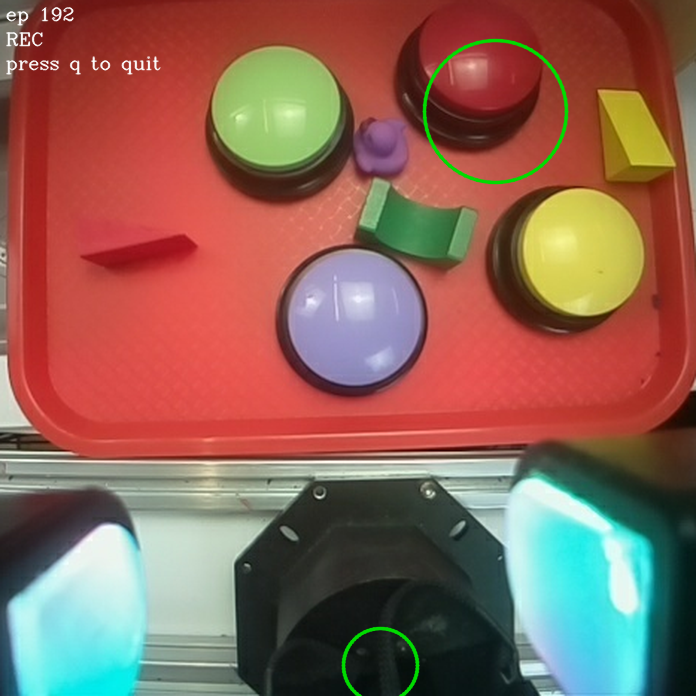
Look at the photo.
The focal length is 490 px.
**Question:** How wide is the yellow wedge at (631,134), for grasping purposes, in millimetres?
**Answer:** 36

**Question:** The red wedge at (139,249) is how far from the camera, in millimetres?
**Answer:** 276

